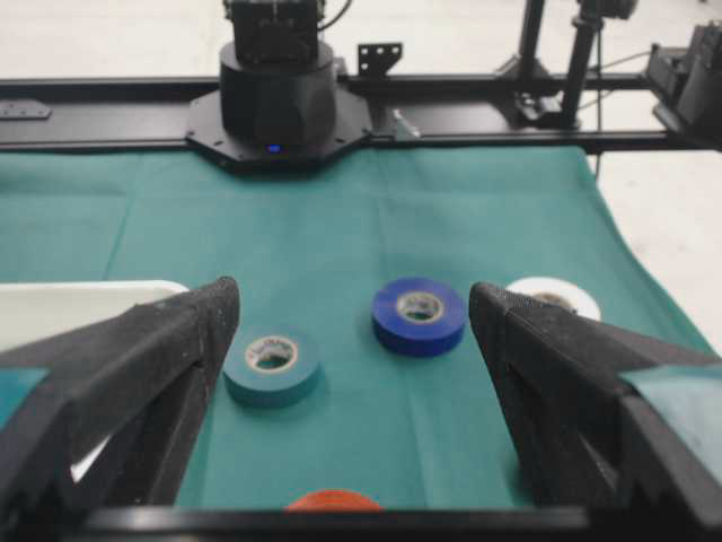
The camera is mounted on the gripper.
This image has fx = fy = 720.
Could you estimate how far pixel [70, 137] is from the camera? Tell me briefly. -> Estimated at 83 cm.
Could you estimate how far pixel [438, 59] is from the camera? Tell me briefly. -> Estimated at 274 cm.
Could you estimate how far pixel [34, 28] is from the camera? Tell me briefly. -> Estimated at 288 cm.
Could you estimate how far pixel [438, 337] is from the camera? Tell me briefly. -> Estimated at 54 cm.
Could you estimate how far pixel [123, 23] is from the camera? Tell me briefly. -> Estimated at 296 cm.
